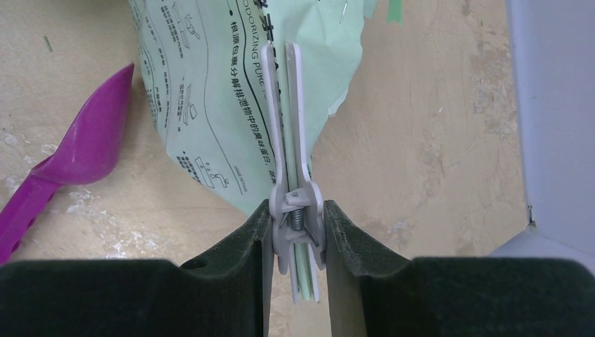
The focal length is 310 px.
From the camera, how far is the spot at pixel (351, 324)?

Estimated at 66 mm.

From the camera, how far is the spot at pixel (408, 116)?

Estimated at 405 mm.

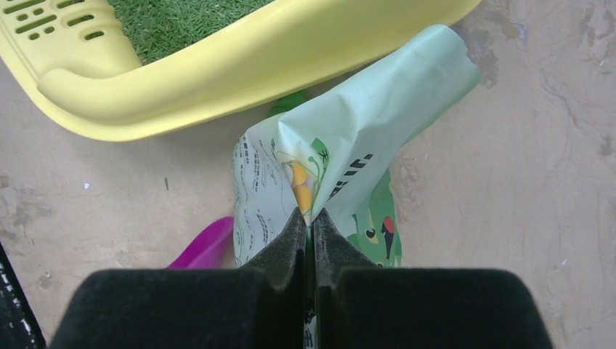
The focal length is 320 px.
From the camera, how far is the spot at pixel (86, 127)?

Estimated at 213 mm.

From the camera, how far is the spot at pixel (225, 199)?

Estimated at 317 mm.

